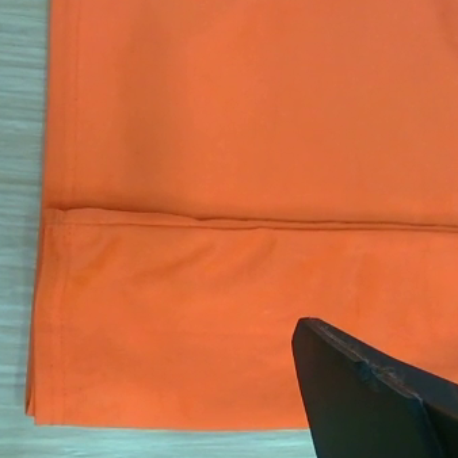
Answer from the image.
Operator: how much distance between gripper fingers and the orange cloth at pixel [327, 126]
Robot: 217 mm
